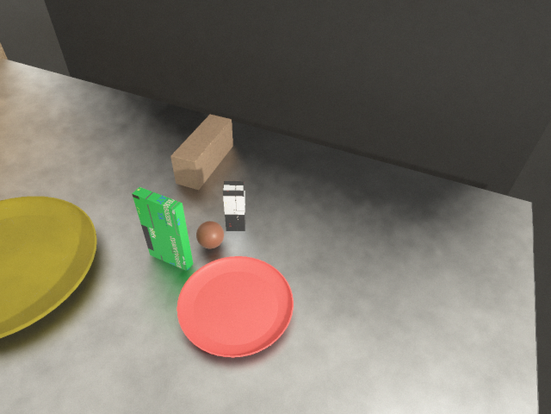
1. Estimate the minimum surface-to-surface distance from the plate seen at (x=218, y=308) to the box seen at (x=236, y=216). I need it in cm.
5
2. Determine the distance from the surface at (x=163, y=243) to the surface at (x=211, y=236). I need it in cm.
6
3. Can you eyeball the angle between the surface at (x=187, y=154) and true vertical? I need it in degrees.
89
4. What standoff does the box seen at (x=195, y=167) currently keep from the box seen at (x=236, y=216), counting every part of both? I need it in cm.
8
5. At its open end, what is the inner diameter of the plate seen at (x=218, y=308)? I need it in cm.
13
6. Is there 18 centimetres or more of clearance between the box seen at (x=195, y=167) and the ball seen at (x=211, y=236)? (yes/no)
no
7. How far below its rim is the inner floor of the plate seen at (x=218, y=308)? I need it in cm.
1
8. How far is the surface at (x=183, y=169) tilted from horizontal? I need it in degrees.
90
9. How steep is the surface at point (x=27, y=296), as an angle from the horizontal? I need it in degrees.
0
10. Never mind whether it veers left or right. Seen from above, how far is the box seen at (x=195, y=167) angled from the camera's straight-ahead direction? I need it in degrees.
19
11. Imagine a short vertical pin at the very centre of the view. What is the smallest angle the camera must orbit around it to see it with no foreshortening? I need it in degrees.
44
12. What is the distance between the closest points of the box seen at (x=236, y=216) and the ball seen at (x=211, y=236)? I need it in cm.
1
